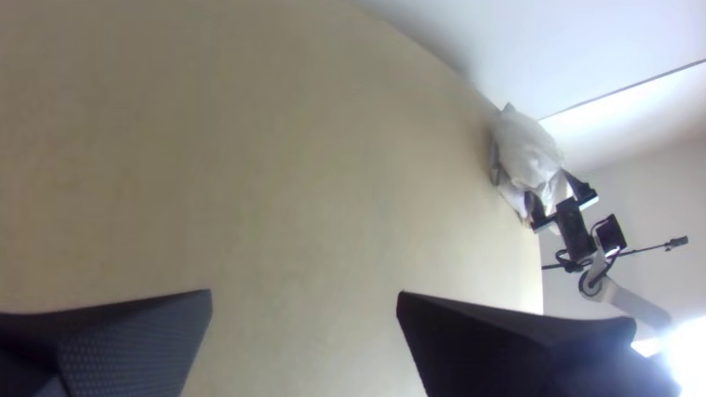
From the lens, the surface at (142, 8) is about 0.227 m away.
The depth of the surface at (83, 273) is 0.157 m.
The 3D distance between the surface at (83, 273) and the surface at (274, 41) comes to 0.304 m.
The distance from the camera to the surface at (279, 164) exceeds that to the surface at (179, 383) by 0.220 m.
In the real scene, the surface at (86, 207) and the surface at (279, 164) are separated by 0.174 m, point to point.
